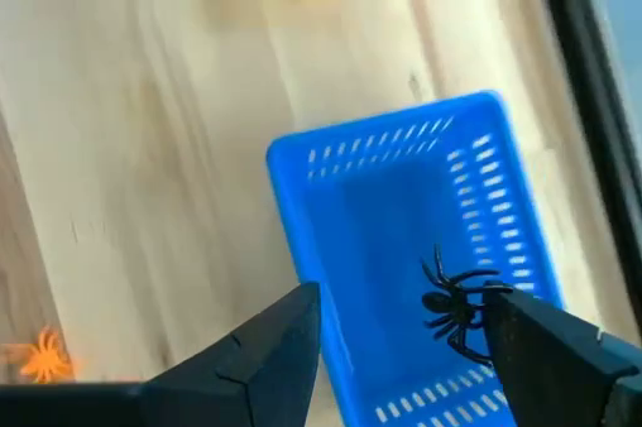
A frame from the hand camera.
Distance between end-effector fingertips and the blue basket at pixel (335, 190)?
13.0 centimeters
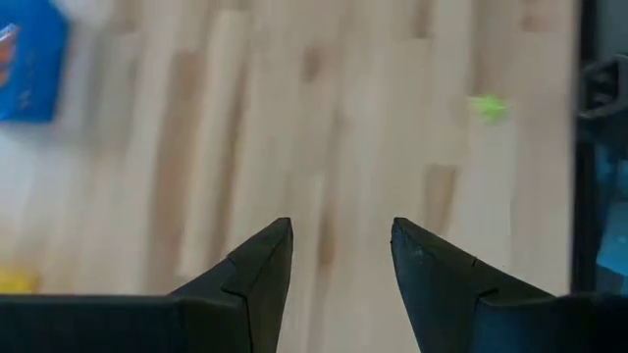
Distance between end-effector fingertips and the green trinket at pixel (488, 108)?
26.4 centimeters
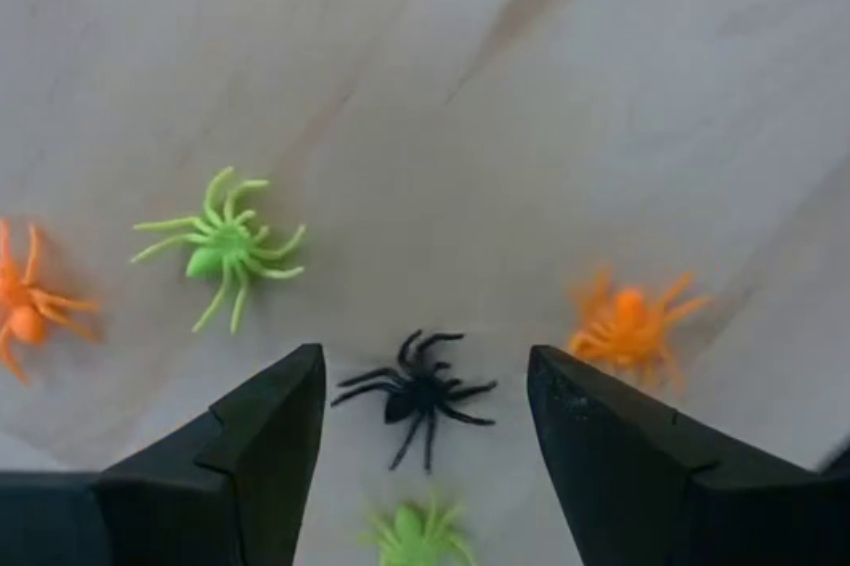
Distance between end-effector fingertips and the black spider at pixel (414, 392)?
1.0 centimeters
